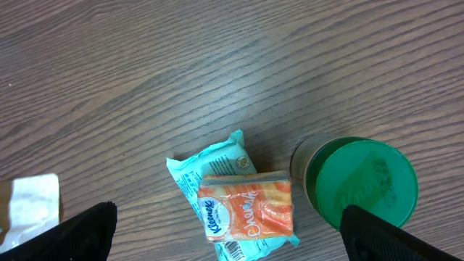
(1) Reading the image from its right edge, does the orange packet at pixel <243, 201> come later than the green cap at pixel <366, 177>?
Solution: yes
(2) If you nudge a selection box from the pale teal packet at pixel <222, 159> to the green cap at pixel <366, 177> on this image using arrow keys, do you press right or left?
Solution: right
